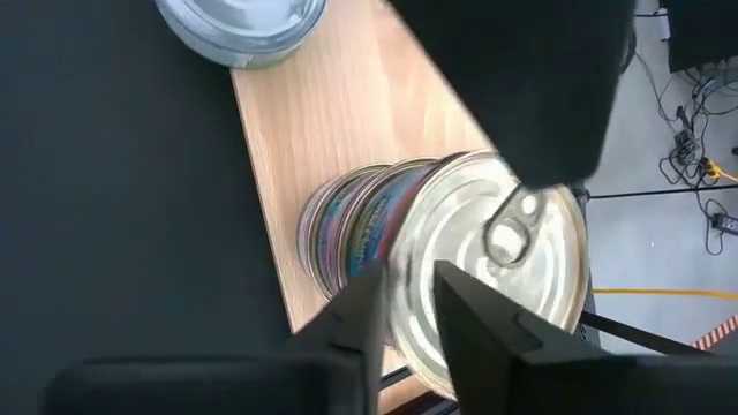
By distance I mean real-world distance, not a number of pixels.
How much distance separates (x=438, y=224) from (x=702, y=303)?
2.642 meters

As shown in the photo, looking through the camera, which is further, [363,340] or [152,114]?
[152,114]

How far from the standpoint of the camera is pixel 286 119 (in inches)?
8.47

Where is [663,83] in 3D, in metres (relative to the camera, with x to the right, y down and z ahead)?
(1.427, -0.611, 1.807)

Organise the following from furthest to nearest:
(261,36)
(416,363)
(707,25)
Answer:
1. (707,25)
2. (261,36)
3. (416,363)

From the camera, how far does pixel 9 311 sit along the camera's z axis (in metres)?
0.203

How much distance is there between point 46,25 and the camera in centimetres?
20.4

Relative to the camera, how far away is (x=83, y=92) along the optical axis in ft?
0.695

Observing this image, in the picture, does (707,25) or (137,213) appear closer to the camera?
(137,213)

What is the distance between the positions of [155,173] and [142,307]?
8.3 cm

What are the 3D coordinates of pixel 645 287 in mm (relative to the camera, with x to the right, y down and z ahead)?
(1330, 385, 1799)

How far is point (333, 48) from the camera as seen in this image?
22.4 cm

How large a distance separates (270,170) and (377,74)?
0.091 metres

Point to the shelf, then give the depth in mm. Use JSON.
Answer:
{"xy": [334, 127], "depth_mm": 227}

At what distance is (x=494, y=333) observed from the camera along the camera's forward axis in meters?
0.063

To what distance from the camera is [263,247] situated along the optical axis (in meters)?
0.257

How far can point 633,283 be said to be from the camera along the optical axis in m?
1.761

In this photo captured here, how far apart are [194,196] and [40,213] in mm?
79
